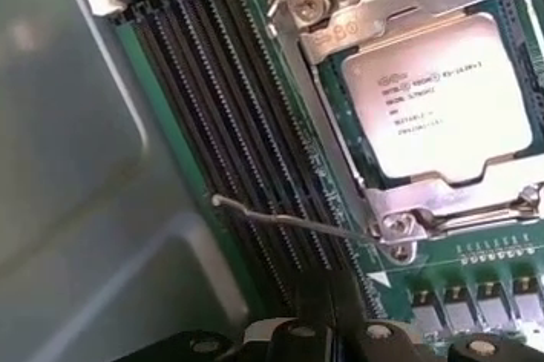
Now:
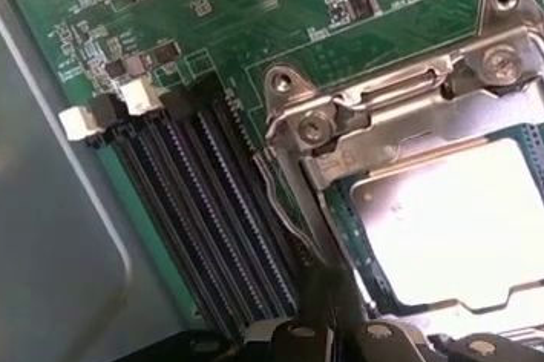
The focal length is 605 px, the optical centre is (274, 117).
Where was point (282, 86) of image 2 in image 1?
out of view
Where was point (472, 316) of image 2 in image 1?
[450, 191]
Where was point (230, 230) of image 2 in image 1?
[236, 109]
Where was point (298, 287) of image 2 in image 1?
[296, 168]
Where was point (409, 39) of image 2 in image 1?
out of view
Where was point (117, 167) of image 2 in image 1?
[135, 46]
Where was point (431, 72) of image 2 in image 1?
out of view
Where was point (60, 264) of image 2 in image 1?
[83, 125]
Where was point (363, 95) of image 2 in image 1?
out of view
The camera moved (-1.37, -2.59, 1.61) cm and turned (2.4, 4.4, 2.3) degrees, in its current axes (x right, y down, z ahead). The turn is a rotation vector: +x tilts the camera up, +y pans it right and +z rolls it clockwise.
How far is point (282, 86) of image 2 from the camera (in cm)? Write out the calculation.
Match in image 1: out of view, so can't triangulate
Depth by eye ≈ 15.4 cm
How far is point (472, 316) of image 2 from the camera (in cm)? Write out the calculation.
Match in image 1: (450, 191)
Lens distortion: small
With the camera's turn undone = (450, 191) rotated by (-2.4, -4.4, -2.3) degrees = (405, 209)
Disparity in y = 209 - 316 = -107 px
Pixels from centre = 209 - 117 = 92 px
Depth = (focal length · move down - pixels from centre · move ahead) / disparity = (605 · (-2.59) - 92 · 1.61) / (-107) = (-1566.95 - 148.12) / (-107) = -1715.07 / (-107) = 16.0 cm
